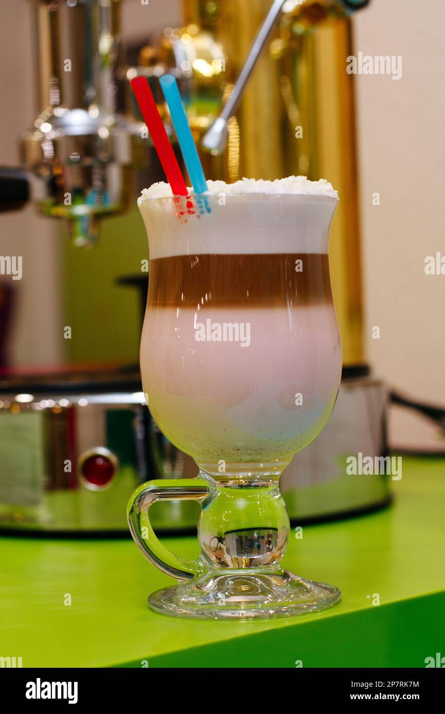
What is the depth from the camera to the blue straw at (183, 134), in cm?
57.8
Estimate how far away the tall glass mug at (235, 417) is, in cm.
59.0
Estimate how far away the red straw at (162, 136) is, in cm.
58.6
